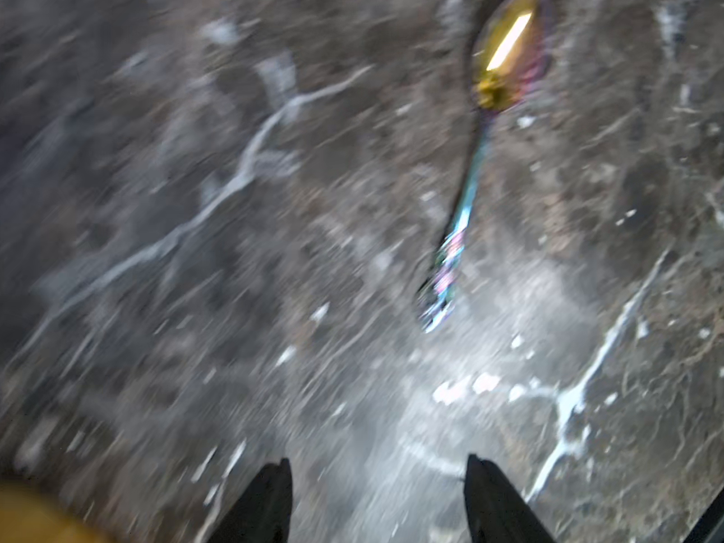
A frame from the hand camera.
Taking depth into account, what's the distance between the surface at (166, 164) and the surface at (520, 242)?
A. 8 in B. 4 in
A. 8 in
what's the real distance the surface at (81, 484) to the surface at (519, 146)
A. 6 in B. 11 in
B. 11 in
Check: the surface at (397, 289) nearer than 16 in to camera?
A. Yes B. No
A. Yes
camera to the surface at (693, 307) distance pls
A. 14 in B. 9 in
B. 9 in
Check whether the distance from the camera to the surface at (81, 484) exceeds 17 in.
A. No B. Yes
A. No
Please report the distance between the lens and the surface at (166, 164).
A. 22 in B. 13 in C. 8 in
C. 8 in
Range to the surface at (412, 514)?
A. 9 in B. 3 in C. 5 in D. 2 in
A. 9 in
